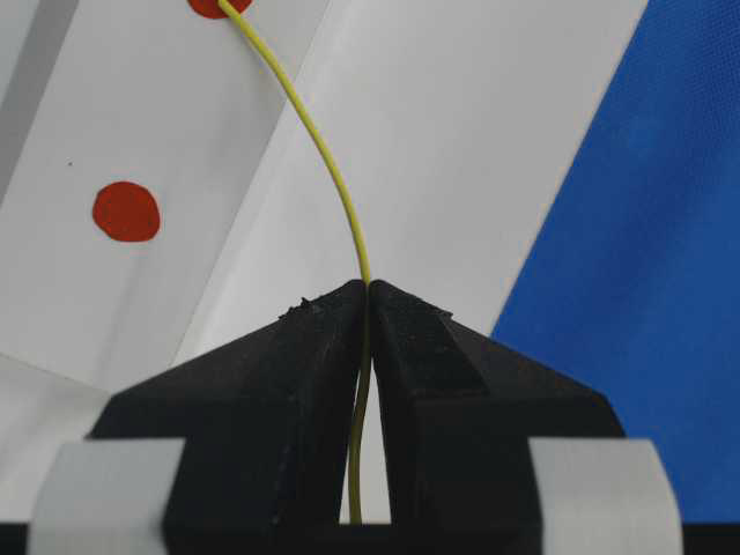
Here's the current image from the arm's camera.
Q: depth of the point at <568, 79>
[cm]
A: 22.8 cm
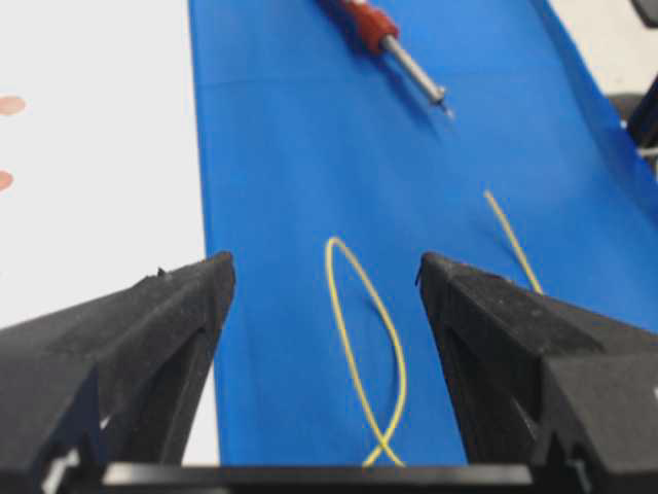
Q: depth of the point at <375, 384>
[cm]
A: 34.4 cm
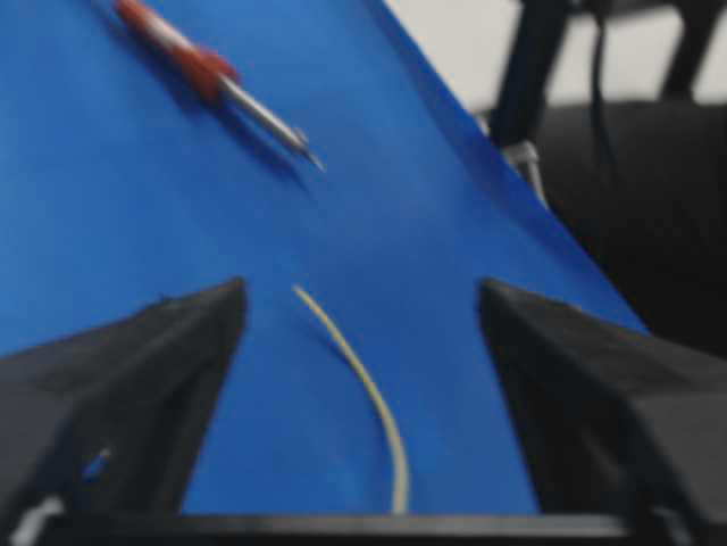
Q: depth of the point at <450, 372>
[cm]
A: 34.1 cm
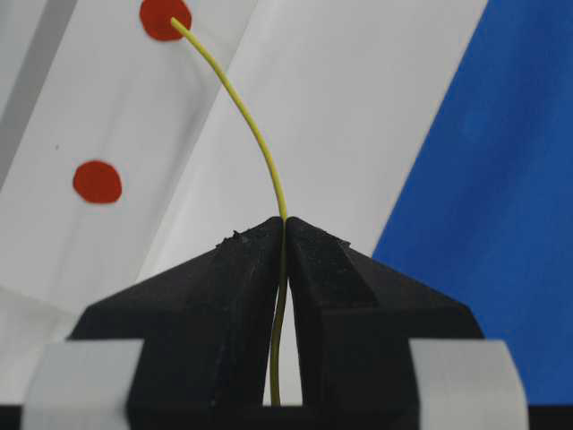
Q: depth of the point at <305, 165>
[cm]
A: 23.9 cm
